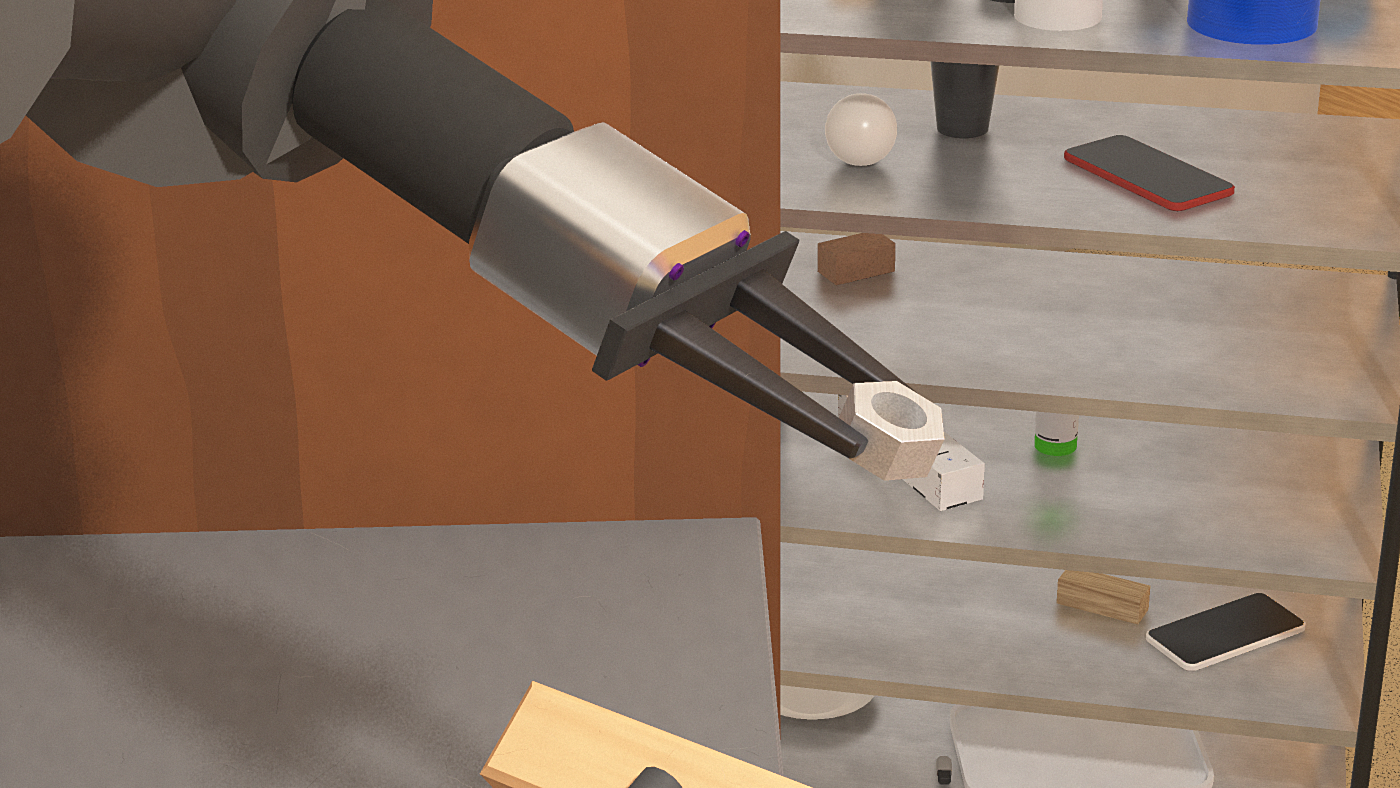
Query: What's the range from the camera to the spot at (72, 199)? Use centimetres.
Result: It's 114.1 centimetres away.
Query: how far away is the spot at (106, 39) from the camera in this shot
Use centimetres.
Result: It's 65.1 centimetres away.
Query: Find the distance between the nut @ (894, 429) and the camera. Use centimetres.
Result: It's 67.0 centimetres away.
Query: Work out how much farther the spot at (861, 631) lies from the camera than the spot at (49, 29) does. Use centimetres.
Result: It's 199.3 centimetres farther away.
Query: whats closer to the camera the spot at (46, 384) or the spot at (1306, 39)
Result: The spot at (46, 384) sits closer.
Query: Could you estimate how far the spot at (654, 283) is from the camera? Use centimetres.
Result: It's about 68.0 centimetres away.
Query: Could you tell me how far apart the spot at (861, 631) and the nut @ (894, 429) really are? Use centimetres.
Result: Around 186.8 centimetres.
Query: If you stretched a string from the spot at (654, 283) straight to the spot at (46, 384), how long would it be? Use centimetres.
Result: I'd say 58.6 centimetres.
